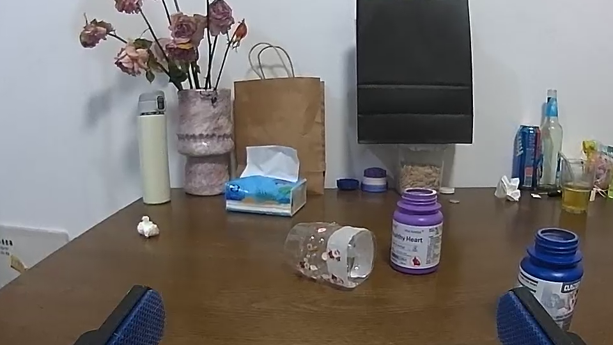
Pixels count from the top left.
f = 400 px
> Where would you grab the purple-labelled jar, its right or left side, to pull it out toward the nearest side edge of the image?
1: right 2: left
1
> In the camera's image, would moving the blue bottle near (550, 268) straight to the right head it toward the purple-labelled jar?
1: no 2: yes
1
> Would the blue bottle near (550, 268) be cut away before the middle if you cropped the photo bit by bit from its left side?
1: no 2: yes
1
